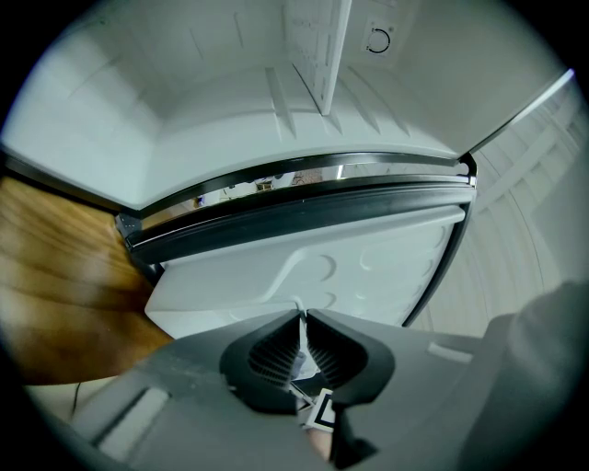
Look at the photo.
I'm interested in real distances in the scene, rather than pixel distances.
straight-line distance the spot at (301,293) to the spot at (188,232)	13.7 cm
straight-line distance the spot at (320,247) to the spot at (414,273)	19.1 cm
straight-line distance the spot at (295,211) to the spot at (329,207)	2.6 cm
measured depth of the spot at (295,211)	10.1 cm
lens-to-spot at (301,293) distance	16.4 cm
